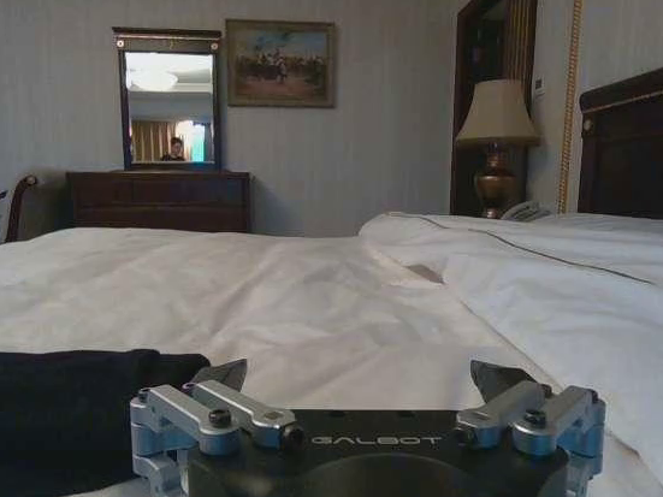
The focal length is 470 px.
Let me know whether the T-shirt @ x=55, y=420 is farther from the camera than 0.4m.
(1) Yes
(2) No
2
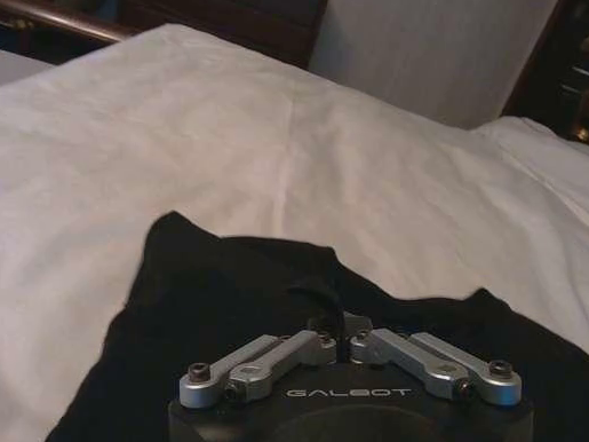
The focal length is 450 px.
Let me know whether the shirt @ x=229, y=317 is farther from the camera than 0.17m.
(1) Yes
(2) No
1
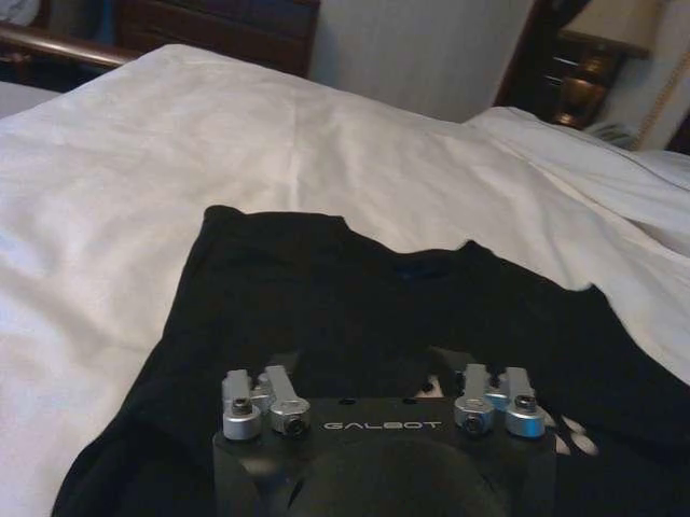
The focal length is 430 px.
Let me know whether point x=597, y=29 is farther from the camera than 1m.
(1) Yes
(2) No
1
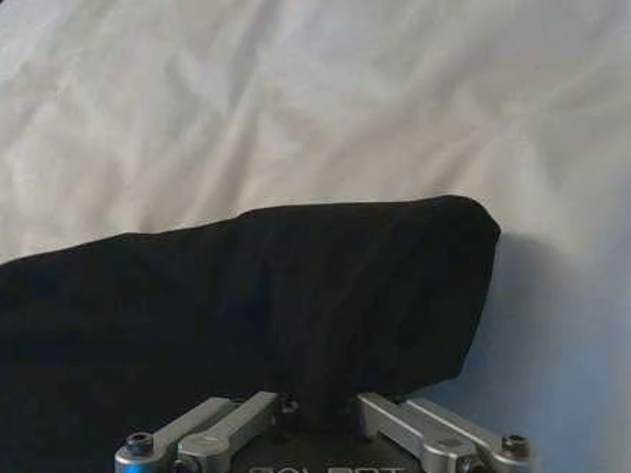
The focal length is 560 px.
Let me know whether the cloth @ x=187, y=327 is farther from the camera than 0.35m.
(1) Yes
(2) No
2
